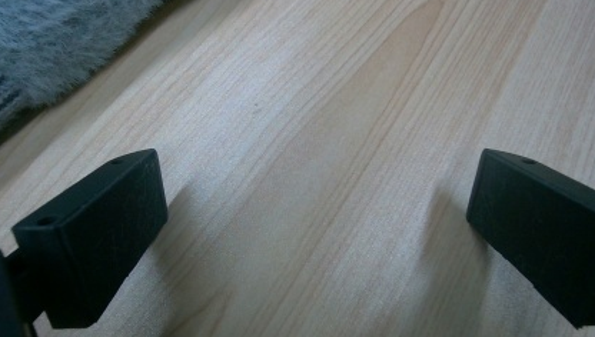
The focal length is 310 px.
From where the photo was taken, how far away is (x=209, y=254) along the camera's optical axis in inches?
3.60

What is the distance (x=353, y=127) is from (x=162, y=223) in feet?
0.22

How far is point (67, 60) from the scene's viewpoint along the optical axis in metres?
0.10

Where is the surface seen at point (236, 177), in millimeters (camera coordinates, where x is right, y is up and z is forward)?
(-20, -3, 101)

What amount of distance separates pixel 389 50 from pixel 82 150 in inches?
4.60

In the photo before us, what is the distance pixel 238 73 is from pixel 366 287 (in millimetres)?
86

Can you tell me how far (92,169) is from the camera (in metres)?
0.10

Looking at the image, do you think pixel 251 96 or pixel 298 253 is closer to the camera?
pixel 298 253

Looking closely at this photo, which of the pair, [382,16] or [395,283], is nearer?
[395,283]

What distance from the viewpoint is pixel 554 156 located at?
4.15 inches

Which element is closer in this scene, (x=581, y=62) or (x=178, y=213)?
(x=178, y=213)

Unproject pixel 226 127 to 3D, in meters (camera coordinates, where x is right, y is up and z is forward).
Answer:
(-0.024, 0.014, 0.107)

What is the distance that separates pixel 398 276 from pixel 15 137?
133mm

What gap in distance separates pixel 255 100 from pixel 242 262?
0.06m

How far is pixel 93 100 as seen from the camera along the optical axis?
110mm

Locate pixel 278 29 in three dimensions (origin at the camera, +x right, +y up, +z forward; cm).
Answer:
(-0.8, 5.6, 12.4)

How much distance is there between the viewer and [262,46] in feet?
0.40

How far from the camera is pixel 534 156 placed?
0.346 ft

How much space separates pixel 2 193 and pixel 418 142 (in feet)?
0.45

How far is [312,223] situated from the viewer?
0.313 feet

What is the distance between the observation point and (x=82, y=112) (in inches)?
4.28
